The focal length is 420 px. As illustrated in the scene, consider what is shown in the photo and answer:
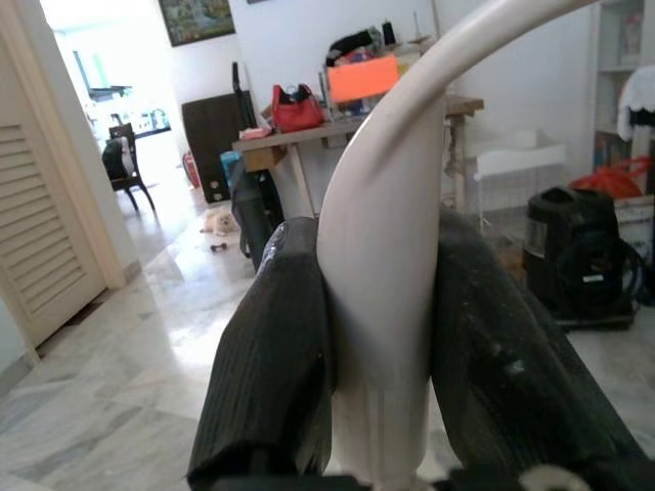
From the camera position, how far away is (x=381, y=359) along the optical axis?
7.4cm

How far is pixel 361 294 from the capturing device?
0.224 feet

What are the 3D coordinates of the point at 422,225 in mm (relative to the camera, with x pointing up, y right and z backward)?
(2, 15, -65)

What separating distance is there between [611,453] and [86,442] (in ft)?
4.533

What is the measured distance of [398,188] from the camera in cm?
6.2

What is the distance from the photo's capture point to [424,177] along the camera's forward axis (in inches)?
2.46

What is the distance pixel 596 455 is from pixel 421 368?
0.132 feet

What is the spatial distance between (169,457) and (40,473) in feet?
1.141

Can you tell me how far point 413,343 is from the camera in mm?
73

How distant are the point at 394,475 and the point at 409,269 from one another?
5.2 centimetres

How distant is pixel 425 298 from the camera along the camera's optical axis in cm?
7.0

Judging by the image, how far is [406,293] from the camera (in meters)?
0.068

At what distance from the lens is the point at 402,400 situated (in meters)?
0.079

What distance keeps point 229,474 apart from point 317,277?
51 mm

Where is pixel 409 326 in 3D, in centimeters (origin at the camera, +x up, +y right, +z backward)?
(-1.5, 1.4, -7.1)

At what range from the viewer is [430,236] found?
6.7 centimetres

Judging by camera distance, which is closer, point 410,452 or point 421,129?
point 421,129

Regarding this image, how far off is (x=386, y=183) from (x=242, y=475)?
0.228 feet

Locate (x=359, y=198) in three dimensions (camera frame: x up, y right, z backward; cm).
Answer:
(0.6, 0.5, -6.3)
